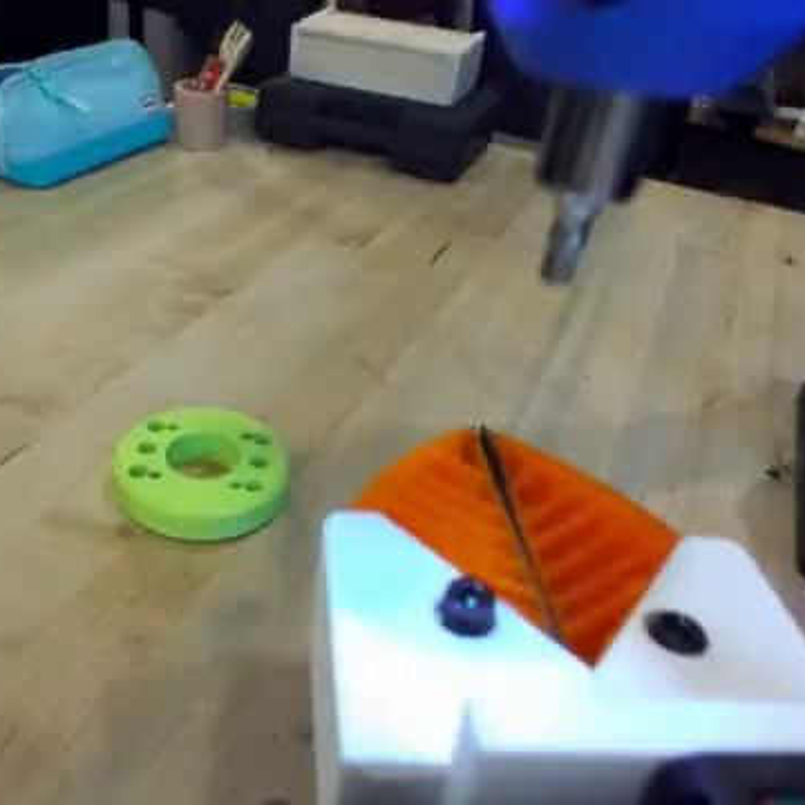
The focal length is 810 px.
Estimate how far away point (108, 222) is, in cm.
72.1
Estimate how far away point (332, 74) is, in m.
0.917
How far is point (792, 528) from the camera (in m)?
0.442
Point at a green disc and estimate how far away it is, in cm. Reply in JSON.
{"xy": [197, 459], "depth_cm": 44.2}
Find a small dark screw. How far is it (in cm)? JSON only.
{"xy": [466, 602], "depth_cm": 13.7}
